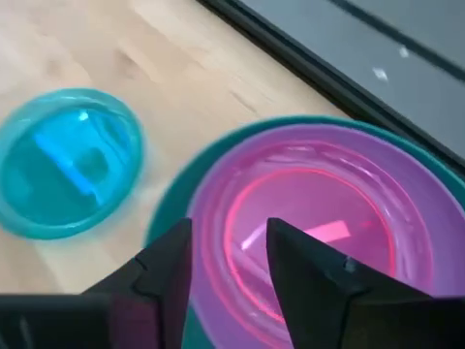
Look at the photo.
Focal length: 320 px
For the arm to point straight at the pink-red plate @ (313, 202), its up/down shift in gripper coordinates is 4.6cm down.
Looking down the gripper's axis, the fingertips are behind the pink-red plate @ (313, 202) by 12.2cm.
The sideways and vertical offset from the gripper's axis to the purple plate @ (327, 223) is 8.5cm right and 5.7cm down.
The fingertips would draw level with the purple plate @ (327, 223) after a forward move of 10.9cm.
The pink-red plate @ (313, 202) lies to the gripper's right.
